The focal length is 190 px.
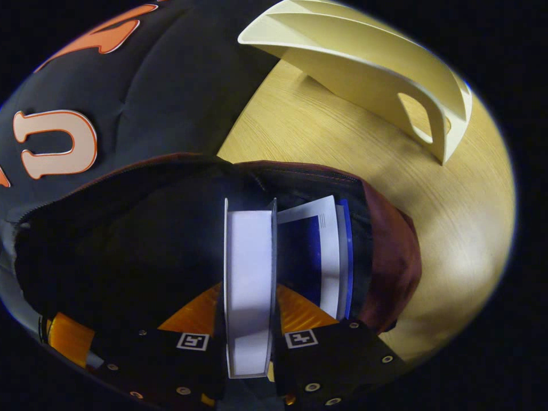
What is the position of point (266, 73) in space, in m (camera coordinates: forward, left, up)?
(0.379, -0.002, 0.407)

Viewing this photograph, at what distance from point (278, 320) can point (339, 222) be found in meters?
0.125

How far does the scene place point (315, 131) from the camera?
0.920 feet

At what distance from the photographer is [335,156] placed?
254 mm

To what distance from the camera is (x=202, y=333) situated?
6.4 cm

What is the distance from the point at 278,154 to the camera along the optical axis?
0.346 m

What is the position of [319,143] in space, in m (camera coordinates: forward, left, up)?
(0.275, -0.077, 0.112)

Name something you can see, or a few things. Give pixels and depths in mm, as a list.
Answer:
- upright book (248, 274): 112 mm

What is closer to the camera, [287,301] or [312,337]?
[312,337]

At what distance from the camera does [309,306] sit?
9.9 cm

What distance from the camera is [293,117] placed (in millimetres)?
319

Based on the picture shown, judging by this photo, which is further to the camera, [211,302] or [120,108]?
[120,108]

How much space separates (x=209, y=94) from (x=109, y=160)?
1.124 feet

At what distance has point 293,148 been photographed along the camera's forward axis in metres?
0.318

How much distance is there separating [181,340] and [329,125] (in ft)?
1.060

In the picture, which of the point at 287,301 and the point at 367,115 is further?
the point at 367,115

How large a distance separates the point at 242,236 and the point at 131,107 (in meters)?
0.419

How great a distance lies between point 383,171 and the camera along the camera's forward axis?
20.0 cm
